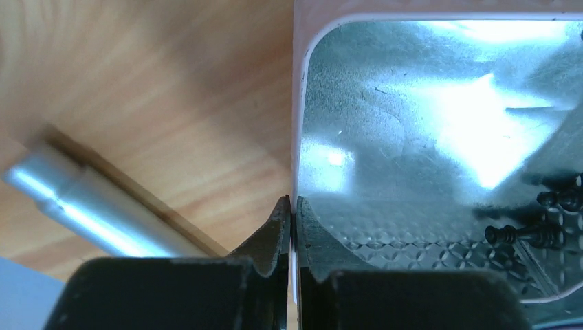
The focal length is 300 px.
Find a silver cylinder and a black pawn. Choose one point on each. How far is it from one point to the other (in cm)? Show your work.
Silver cylinder: at (78, 197), depth: about 14.8 cm
Black pawn: at (541, 235), depth: about 18.9 cm
Offset across the image: about 26.9 cm
Depth offset = 18.9 - 14.8 = 4.1 cm
Distance = sqrt(offset across the image^2 + depth offset^2) = sqrt(26.9^2 + 4.1^2) = 27.2 cm
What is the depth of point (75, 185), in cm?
14.8
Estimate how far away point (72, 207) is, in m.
0.148
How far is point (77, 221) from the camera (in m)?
0.152
